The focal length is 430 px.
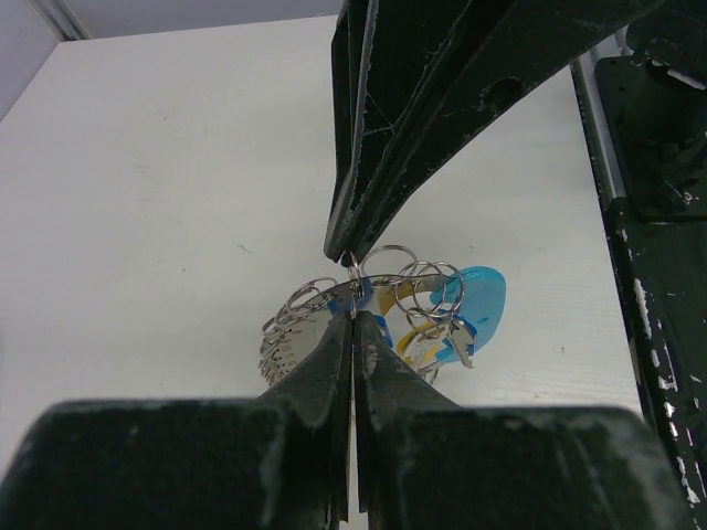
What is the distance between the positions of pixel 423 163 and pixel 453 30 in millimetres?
35

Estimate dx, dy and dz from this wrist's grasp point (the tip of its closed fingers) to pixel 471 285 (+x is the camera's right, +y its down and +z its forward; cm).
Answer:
(5.1, -1.0, 4.2)

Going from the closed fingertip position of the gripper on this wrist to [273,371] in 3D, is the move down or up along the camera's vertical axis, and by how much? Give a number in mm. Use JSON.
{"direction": "down", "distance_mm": 29}

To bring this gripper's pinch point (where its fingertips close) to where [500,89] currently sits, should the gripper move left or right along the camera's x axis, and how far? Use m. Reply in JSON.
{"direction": "right", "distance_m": 0.034}

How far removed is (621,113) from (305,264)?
0.32 metres

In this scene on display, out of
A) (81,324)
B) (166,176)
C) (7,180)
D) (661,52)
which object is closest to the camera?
(661,52)

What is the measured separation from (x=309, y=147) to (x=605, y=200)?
28.2cm

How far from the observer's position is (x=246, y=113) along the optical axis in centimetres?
49.1

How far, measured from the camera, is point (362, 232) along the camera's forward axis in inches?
5.36

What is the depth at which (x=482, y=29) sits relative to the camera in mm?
85

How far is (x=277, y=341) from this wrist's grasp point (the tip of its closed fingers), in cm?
4.6

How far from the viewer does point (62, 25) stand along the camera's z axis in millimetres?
664

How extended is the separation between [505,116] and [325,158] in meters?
0.18

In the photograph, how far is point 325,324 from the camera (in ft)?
0.54

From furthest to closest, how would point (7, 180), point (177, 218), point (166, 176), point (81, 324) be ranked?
point (7, 180) > point (166, 176) > point (177, 218) > point (81, 324)

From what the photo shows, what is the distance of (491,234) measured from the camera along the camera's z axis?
0.36m

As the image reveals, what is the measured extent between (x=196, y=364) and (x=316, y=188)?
0.19 meters

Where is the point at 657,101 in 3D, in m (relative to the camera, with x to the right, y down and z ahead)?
(0.235, -0.129, 0.337)

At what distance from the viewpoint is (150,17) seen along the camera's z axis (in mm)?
654

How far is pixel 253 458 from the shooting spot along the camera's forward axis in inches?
1.23

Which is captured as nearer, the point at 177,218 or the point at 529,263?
the point at 529,263

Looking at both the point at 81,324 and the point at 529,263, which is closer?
the point at 529,263

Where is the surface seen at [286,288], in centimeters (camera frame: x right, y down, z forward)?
(-6.2, 2.1, 36.4)

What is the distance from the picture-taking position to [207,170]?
45.3 centimetres

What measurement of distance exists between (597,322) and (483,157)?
18.1cm

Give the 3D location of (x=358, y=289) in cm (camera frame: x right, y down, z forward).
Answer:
(-0.1, 0.9, 16.0)

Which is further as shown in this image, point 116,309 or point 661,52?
point 116,309
